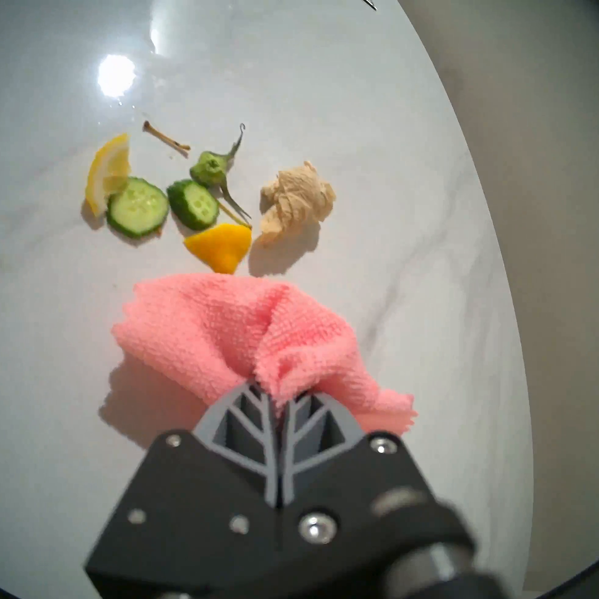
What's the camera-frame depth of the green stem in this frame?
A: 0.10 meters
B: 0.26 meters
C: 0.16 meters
C: 0.16 meters
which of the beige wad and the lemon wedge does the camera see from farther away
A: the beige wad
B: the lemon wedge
A: the beige wad
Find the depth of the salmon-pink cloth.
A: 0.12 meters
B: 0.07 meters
A: 0.12 meters
